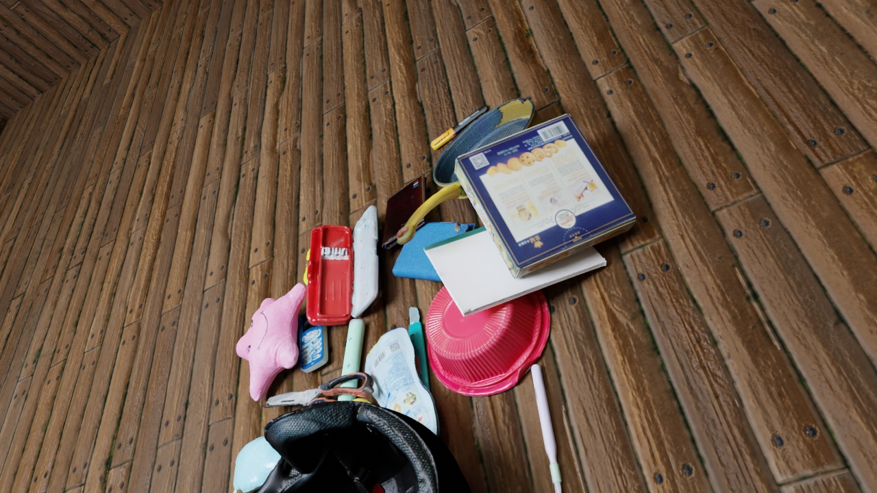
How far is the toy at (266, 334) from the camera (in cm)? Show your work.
Edge pixels: (306, 286), (249, 387)
Actual size ≈ 19.6 cm
Size in the image = √((306 − 249)² + (387 − 286)²) = 116 px
Focal length ≈ 630 px
Distance from the camera = focal length × actual size / size in the image = 630 × 19.6 / 116 = 106.4 cm
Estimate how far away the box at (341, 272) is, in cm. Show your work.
Edge pixels: (375, 206), (310, 323)
Actual size ≈ 22.8 cm
Size in the image = √((375 − 310)² + (323 − 206)²) = 134 px
Distance from the camera = focal length × actual size / size in the image = 630 × 22.8 / 134 = 107.2 cm
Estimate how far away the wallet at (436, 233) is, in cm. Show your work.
Edge pixels: (393, 274), (475, 224)
Actual size ≈ 15.2 cm
Size in the image = √((475 − 393)² + (274 − 224)²) = 96 px
Distance from the camera = focal length × actual size / size in the image = 630 × 15.2 / 96 = 99.8 cm
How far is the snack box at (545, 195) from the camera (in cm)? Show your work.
Edge pixels: (482, 223), (606, 169)
Actual size ≈ 18.2 cm
Size in the image = √((606 − 482)² + (223 − 169)²) = 135 px
Distance from the camera = focal length × actual size / size in the image = 630 × 18.2 / 135 = 84.9 cm
